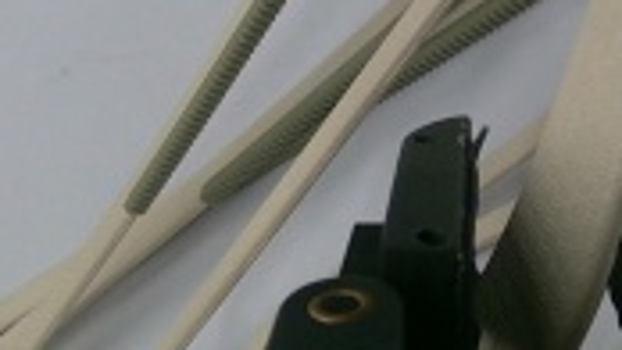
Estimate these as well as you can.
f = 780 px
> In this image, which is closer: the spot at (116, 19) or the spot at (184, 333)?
the spot at (184, 333)
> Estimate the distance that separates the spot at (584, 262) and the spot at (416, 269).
About 1.7 centimeters apart.
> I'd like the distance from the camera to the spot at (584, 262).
It's 7.6 centimeters away.
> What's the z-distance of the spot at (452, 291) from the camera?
Roughly 7.4 centimeters from the viewpoint.
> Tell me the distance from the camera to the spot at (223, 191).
Close to 23.8 centimeters.
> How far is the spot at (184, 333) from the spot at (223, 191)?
That's roughly 4.2 centimeters.
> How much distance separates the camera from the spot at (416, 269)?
7.6 centimeters or so.
